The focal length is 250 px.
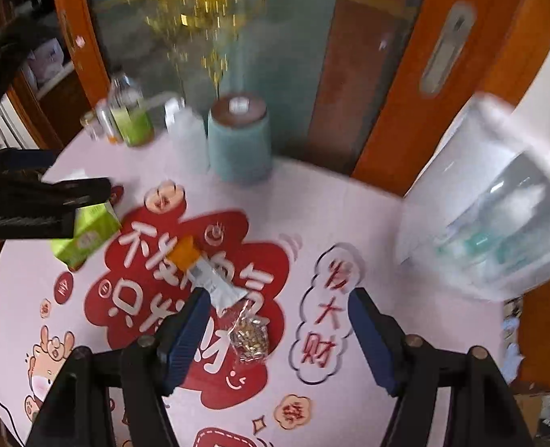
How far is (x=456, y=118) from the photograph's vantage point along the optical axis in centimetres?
24.2

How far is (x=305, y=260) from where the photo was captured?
14.91 inches

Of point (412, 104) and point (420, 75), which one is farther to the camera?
point (412, 104)

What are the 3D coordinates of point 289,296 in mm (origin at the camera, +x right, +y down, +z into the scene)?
(21, 108, 350)

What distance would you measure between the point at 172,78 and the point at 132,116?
123 mm

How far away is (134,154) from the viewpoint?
468mm

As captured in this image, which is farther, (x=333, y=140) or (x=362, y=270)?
(x=333, y=140)

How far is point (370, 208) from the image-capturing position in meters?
0.435

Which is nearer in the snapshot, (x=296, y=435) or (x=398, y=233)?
(x=296, y=435)

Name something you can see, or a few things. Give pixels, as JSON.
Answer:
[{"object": "white dispenser box", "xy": [511, 207]}]

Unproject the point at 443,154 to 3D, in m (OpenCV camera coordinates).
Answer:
(0.230, -0.095, 0.269)

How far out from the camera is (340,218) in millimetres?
419

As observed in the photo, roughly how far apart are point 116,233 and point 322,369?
0.403 metres

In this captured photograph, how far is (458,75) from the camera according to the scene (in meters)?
0.225

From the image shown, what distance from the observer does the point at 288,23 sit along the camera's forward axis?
281 millimetres

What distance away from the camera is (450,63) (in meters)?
0.220

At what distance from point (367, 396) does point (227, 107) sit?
486mm

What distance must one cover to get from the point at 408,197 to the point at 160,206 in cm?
44.0
